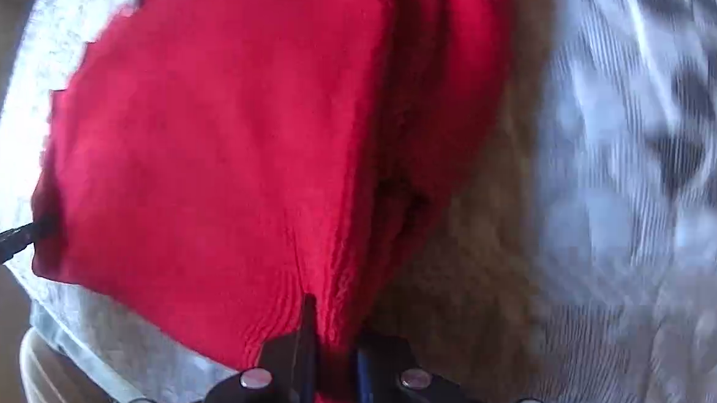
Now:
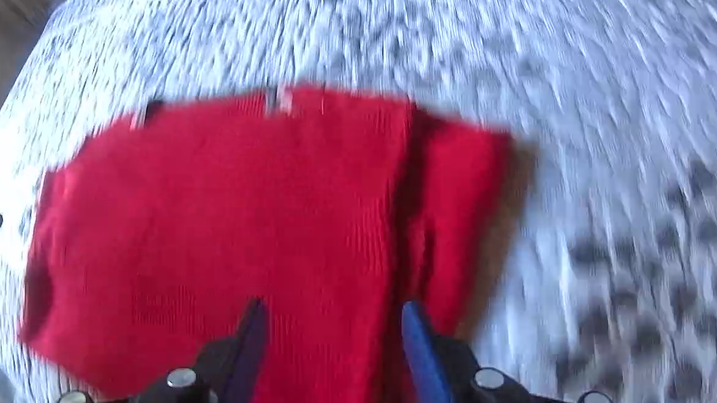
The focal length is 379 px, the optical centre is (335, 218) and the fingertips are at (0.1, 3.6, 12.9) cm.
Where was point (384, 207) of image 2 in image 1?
out of view
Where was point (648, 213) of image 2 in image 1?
out of view
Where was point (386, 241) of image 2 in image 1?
[382, 8]
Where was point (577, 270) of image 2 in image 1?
[654, 21]
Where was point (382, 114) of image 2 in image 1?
out of view
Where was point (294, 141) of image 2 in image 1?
out of view
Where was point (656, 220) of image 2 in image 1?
out of view
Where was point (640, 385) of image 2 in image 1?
out of view
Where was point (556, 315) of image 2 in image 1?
[644, 77]
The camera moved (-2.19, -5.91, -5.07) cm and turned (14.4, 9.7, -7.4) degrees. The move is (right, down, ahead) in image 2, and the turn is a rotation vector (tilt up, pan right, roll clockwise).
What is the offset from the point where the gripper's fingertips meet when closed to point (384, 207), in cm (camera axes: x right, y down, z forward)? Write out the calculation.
Match in image 1: out of view, so can't triangulate
Depth ≈ 21.8 cm
Right of the camera = (x - centre x) * depth / focal length = (384 - 335) * 21.8 / 379 = 2.8 cm
Down from the camera = (y - centre y) * depth / focal length = (207 - 218) * 21.8 / 379 = -0.6 cm
From the fingertips = (right, down, depth) - fingertips = (2.8, -0.6, 21.8) - (0.1, 3.6, 12.9) = (2.7, -4.2, 8.9) cm
Would closing now pinch that exact spot? no
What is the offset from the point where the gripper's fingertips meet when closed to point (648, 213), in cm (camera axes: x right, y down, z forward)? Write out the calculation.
Match in image 1: out of view, so can't triangulate
Depth ≈ 15.9 cm
Right of the camera ≈ 17.7 cm
Down from the camera ≈ -0.3 cm
From the fingertips = (right, down, depth) - fingertips = (17.7, -0.3, 15.9) - (0.1, 3.6, 12.9) = (17.6, -3.9, 3.0) cm
Would closing now pinch that exact spot? no
